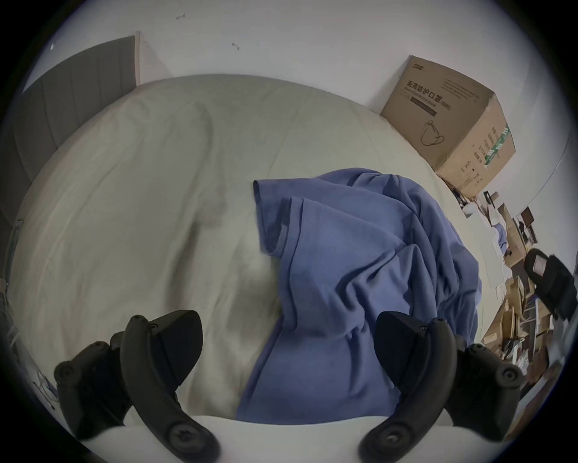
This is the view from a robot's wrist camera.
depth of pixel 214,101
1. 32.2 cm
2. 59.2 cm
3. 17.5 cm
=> 1
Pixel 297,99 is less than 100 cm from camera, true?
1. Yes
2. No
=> 1
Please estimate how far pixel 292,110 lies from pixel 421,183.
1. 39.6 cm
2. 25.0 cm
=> 1
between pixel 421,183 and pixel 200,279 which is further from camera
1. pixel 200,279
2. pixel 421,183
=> 2
